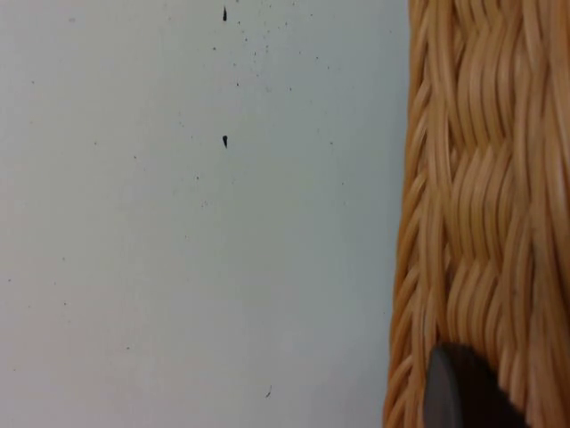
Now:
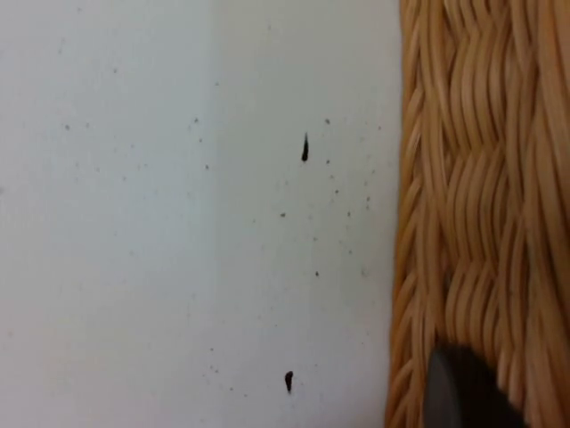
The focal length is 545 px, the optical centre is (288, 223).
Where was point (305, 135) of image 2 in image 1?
[222, 4]
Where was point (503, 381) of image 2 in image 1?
on the gripper
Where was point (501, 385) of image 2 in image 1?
on the gripper
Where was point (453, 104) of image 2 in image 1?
moved
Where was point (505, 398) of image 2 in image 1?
on the gripper
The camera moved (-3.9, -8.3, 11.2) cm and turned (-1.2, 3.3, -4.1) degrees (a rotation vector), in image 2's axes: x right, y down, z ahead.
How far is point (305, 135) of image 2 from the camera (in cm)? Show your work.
In image 1: (222, 4)
Lens distortion: small
Without the rotation = (222, 4) rotated by (1.2, -3.3, 4.1) degrees = (206, -17)
Disparity in y = -17 - 135 = -152 px
Pixels from centre = -17 - 223 = -240 px
Depth = (focal length × move down - pixels from centre × move ahead) / disparity = (545 × (-8.3) - (-240) × 11.2) / (-152) = (-4523.5 - (-2688)) / (-152) = -1835.5 / (-152) = 12.1 cm
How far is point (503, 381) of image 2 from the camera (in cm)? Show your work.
In image 1: it moves with the camera, so can't triangulate
Depth ≈ 9.1 cm
